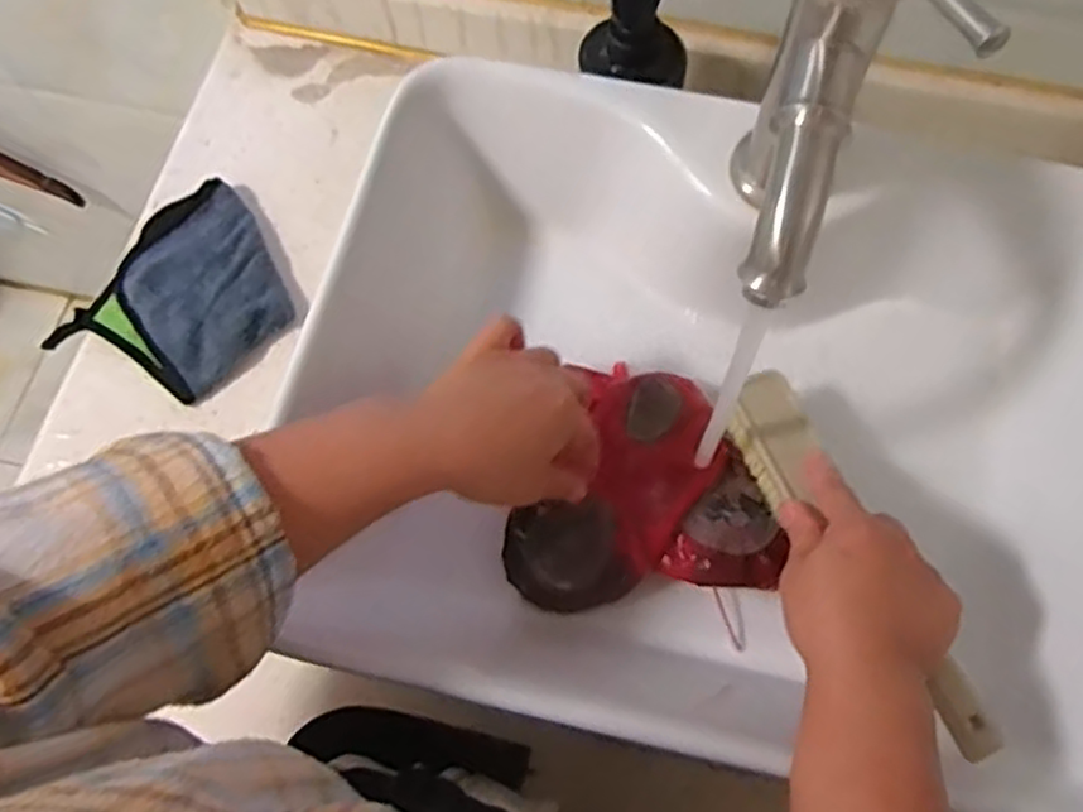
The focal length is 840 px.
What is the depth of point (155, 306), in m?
0.55
